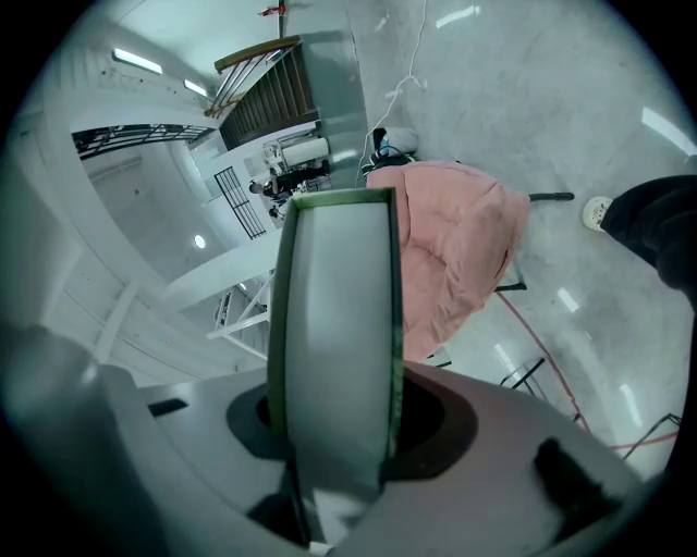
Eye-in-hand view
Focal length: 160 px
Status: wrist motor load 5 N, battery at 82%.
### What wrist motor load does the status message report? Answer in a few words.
5 N

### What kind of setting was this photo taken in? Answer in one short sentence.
It is an indoor room with a smooth, shiny grey floor.

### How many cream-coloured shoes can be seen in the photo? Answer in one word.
One

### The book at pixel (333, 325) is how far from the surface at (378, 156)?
1.4 m

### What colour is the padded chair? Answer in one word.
Pink

